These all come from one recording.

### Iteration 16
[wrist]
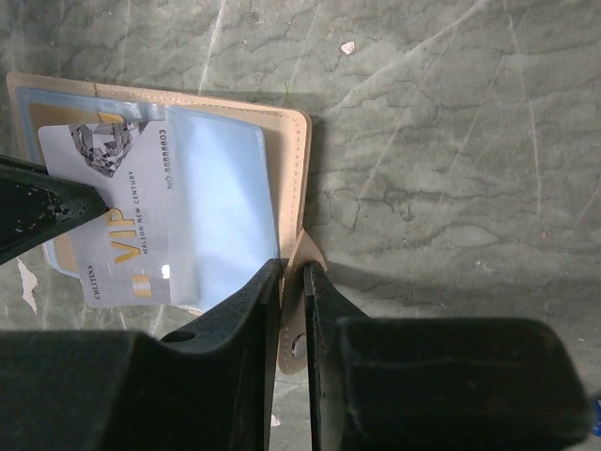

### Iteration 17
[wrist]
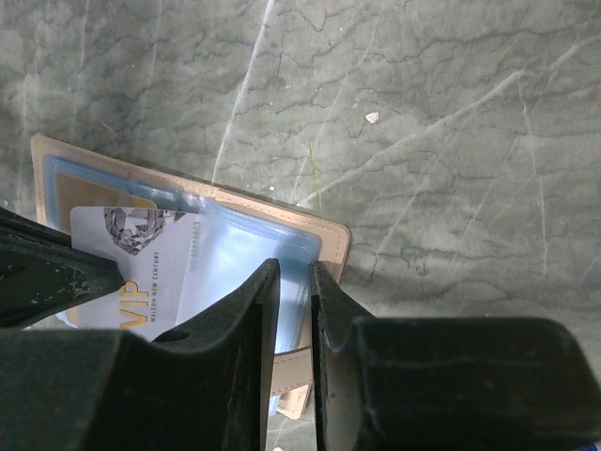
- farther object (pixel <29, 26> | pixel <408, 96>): Pixel <29, 26>.
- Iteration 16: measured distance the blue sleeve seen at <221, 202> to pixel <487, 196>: 10.0 centimeters.
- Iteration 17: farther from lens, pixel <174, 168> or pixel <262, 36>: Pixel <174, 168>.
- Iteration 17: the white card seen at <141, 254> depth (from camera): 15.9 centimeters.
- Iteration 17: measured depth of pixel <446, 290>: 14.1 centimeters.
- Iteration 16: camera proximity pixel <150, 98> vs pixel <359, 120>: Pixel <359, 120>.
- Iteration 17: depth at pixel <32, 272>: 13.4 centimeters.
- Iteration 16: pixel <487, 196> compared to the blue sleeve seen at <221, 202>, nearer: Pixel <487, 196>.
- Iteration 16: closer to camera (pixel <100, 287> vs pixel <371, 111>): Pixel <371, 111>.
